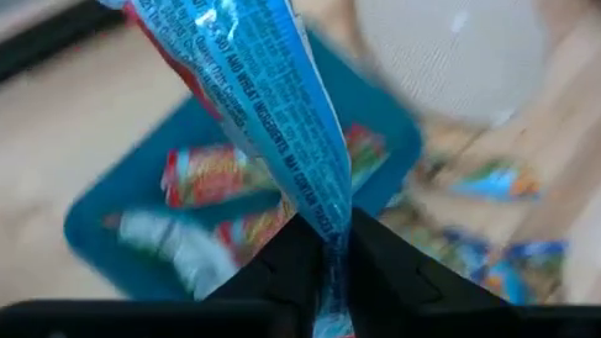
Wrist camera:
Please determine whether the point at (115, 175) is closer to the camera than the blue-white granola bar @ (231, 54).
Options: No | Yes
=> No
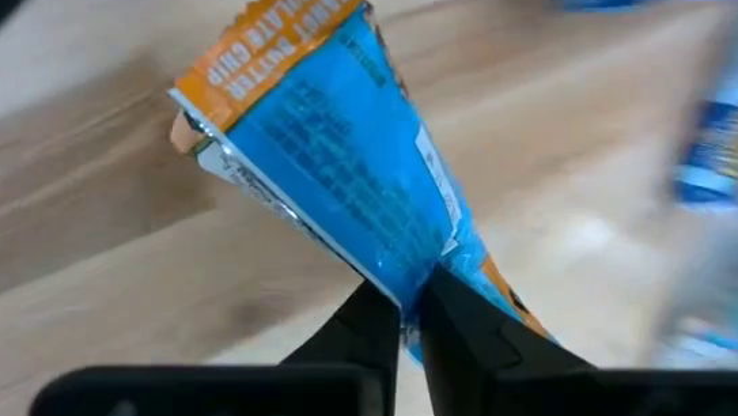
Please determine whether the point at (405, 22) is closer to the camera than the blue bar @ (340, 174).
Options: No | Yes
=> No
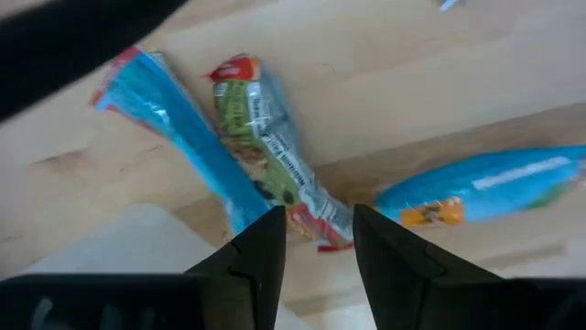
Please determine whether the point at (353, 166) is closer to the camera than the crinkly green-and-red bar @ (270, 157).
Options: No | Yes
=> No
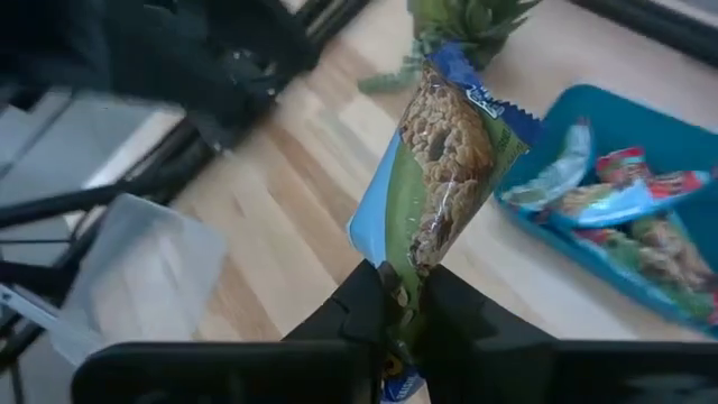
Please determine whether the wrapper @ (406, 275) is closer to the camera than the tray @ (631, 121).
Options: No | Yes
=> Yes
